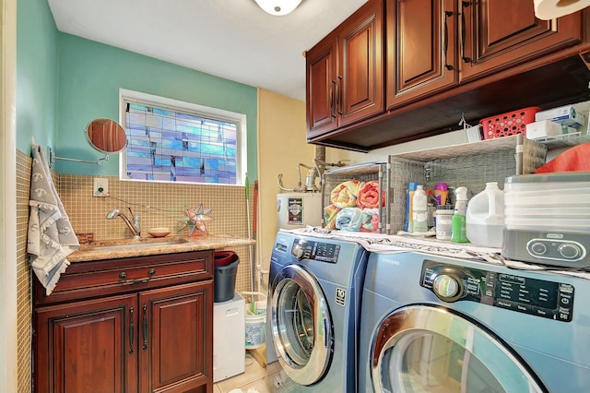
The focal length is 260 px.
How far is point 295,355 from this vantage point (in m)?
1.39

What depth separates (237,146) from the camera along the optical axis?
2.54 meters

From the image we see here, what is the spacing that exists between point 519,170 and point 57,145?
8.31 ft

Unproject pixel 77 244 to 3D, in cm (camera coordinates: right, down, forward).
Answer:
(-105, 23, 125)

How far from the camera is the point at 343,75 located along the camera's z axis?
61.6 inches

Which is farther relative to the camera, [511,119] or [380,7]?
[380,7]

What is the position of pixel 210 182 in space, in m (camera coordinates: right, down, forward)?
(-0.78, -0.13, 2.38)

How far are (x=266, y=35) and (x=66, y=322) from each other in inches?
78.4

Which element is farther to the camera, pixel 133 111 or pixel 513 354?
pixel 133 111

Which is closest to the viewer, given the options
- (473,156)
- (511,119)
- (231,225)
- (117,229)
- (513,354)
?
(513,354)

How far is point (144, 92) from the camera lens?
202 centimetres

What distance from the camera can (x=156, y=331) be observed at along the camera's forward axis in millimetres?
1405

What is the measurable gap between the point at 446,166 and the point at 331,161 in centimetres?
104

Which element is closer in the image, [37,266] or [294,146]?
[37,266]

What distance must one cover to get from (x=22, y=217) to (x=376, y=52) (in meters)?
1.76

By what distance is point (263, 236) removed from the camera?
253cm

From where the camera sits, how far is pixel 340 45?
1585mm

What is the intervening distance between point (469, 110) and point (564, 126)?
0.37 m

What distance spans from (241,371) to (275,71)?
2343mm

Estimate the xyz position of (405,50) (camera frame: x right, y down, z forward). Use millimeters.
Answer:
(529, -702, 1234)

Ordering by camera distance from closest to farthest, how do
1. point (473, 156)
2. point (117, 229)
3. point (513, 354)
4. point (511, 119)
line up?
point (513, 354) → point (511, 119) → point (473, 156) → point (117, 229)

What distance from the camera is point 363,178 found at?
183cm

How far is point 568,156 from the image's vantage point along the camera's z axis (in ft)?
2.71
